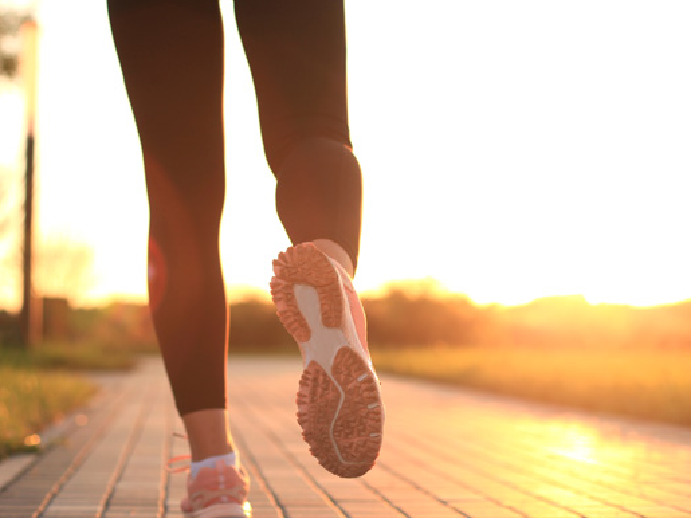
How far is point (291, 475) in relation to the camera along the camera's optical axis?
3.52 m

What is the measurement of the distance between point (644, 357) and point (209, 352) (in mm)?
10501

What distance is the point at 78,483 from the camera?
319cm

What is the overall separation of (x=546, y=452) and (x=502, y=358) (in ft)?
29.9

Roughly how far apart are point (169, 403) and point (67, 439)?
292 cm

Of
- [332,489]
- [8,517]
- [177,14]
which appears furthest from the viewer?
[332,489]

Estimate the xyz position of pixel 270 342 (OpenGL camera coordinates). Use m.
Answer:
(-2.25, -2.51, -28.56)

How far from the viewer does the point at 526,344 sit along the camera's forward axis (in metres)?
23.6

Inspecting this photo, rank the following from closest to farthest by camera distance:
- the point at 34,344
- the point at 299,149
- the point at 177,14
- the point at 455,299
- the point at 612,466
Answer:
1. the point at 299,149
2. the point at 177,14
3. the point at 612,466
4. the point at 34,344
5. the point at 455,299

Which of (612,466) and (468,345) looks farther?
(468,345)

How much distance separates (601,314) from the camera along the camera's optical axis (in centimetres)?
2360

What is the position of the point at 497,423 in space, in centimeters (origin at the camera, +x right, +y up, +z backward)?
(98, -107, -620)

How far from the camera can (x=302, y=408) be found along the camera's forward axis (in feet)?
5.21

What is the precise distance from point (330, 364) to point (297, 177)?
1.16 feet

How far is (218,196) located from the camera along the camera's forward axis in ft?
7.42

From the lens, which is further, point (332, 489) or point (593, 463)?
point (593, 463)

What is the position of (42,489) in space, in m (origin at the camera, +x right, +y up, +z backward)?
(-0.97, -0.74, -3.05)

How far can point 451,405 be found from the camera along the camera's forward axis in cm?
791

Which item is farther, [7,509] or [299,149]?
[7,509]

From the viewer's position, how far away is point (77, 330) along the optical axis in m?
22.4

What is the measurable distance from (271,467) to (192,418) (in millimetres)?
1515

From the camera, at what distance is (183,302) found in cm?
227

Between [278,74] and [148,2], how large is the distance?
47 cm
